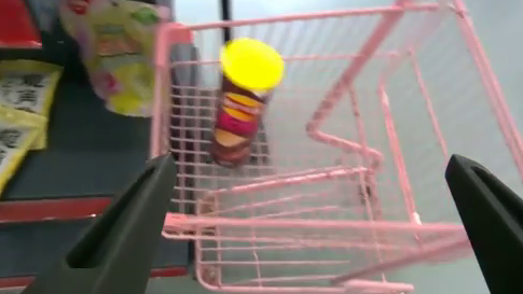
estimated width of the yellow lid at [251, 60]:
6.7 cm.
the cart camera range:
116.1 cm.
